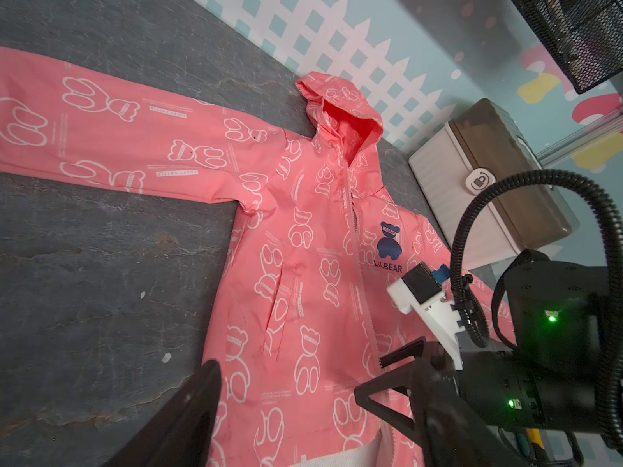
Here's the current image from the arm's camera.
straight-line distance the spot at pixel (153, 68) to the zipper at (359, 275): 41.0 centimetres
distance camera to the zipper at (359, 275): 40.6 centimetres
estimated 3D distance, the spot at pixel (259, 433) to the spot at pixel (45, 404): 16.6 centimetres
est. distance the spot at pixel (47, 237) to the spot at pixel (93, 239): 3.1 centimetres
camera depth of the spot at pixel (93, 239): 24.4 centimetres
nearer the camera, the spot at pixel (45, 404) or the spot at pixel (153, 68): the spot at pixel (45, 404)
